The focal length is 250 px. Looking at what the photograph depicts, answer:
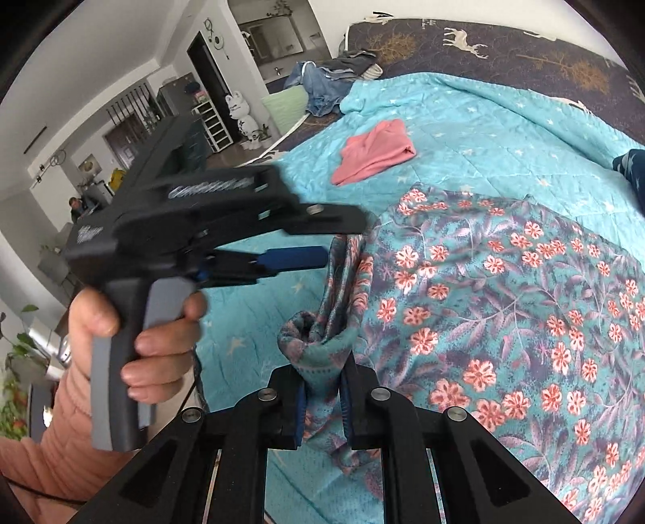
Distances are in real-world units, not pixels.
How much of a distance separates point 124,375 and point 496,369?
215 mm

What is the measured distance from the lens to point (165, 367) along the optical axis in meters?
0.102

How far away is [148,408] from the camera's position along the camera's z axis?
0.333 feet

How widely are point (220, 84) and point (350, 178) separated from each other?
3.497 meters

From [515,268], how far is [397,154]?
345mm

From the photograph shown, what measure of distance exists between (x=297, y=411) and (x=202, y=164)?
0.469 feet

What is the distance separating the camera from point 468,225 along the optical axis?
0.738 feet

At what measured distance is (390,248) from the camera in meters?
0.243

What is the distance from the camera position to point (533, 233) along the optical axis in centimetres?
18.5

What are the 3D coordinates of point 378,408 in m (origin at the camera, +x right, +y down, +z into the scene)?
(0.017, 0.040, 0.072)

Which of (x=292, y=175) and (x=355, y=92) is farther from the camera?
(x=355, y=92)

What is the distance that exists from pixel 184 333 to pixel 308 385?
0.228 ft

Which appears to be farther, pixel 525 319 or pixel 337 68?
pixel 337 68

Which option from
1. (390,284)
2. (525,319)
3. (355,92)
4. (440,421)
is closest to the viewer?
(440,421)

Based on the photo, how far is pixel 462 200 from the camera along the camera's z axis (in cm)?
26.0

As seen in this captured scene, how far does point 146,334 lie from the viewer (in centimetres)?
9.7

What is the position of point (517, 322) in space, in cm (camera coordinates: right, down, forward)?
(14.2, 2.9, 14.2)

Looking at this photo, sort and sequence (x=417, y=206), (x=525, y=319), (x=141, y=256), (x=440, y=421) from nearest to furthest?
(x=440, y=421) → (x=141, y=256) → (x=525, y=319) → (x=417, y=206)

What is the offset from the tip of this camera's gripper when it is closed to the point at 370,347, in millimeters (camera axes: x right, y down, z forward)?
(33, 11, 51)

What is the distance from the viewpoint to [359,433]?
64 mm

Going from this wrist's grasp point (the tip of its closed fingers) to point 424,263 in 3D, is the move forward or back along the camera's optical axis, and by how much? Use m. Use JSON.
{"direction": "forward", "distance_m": 0.087}

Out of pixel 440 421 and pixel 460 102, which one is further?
pixel 460 102

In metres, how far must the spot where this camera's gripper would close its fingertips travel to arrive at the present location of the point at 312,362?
0.044

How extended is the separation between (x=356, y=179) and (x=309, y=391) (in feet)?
1.449

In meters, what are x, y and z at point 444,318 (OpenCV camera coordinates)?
(0.089, 0.026, 0.170)

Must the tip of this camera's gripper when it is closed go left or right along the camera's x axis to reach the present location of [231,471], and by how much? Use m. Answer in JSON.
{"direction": "left", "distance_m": 0.024}

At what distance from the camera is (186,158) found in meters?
0.114
